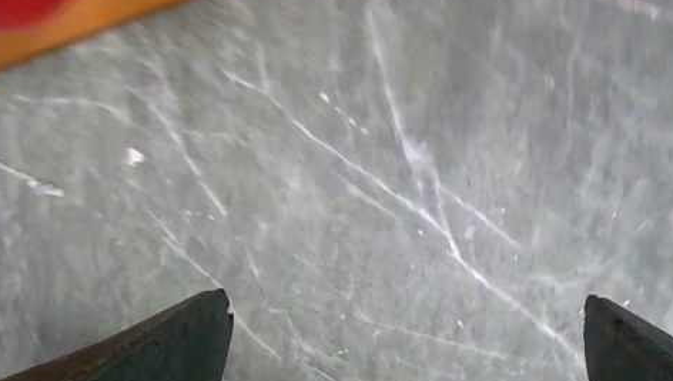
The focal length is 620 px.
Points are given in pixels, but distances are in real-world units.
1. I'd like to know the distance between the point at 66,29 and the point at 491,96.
24.8 cm
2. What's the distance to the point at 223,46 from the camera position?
37.8 cm
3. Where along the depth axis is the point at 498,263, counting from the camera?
35.1 cm
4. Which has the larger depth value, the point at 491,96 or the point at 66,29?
the point at 66,29
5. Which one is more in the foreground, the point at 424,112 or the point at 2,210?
the point at 424,112
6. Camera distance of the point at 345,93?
35.9 cm
